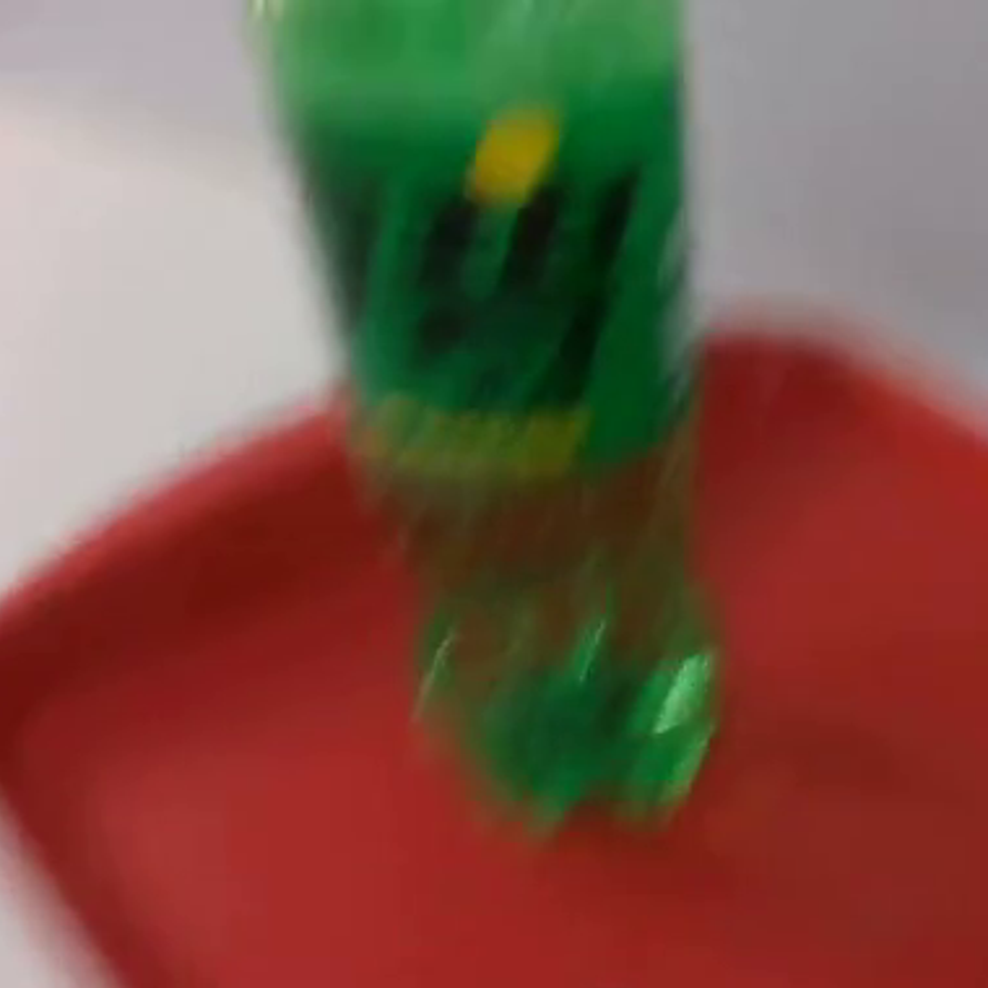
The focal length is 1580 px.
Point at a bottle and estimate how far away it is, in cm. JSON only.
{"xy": [484, 144], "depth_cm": 21.0}
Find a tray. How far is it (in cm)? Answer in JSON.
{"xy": [965, 885], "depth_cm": 30.1}
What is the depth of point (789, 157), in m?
0.421
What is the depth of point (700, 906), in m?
0.298
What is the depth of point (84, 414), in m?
0.435
